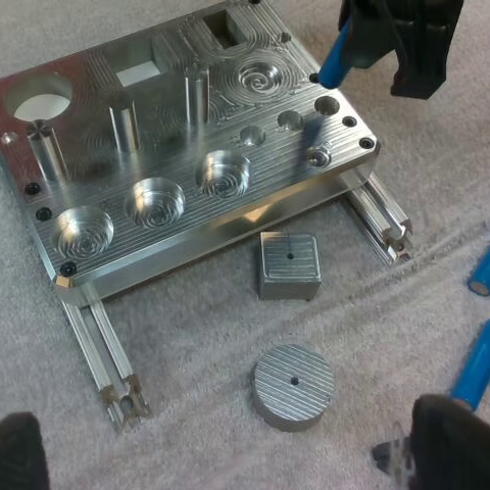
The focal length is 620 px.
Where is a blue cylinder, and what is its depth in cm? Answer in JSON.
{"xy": [485, 278], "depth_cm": 43.4}
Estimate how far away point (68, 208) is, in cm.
41.1
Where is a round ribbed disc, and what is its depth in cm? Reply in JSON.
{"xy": [292, 383], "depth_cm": 38.5}
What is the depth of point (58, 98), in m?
0.48
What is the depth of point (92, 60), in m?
0.47
